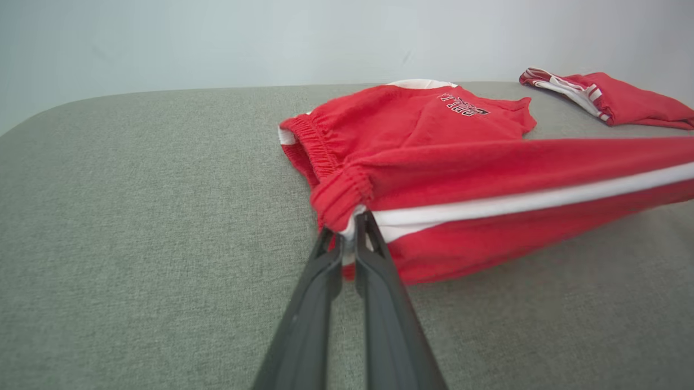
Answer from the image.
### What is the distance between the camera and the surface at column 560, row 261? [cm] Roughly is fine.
around 19 cm

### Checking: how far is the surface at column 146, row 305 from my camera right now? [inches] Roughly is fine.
around 6 in

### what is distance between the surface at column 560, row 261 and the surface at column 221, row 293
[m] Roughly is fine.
around 0.22 m

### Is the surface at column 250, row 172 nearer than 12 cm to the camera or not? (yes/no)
no

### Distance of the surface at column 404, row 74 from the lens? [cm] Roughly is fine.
around 56 cm

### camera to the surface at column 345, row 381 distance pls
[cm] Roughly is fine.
around 13 cm

